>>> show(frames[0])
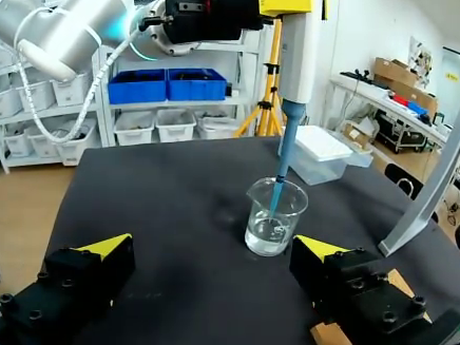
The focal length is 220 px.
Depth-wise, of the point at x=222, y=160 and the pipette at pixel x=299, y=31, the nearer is the pipette at pixel x=299, y=31.
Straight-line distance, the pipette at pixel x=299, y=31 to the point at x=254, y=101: 162.9 centimeters.
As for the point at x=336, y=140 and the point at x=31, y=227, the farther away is the point at x=31, y=227.
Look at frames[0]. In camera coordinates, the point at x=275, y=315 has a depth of 20.2 centimeters.
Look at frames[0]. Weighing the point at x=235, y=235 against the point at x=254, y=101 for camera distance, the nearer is the point at x=235, y=235.
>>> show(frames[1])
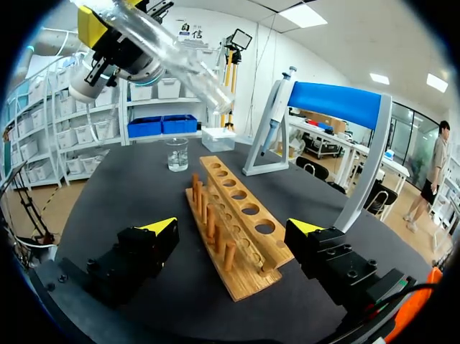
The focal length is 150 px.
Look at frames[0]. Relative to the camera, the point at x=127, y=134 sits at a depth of 151.0 centimeters.
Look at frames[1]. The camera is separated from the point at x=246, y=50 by 204.8 centimeters.
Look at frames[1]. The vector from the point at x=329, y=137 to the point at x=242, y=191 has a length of 179.6 centimeters.
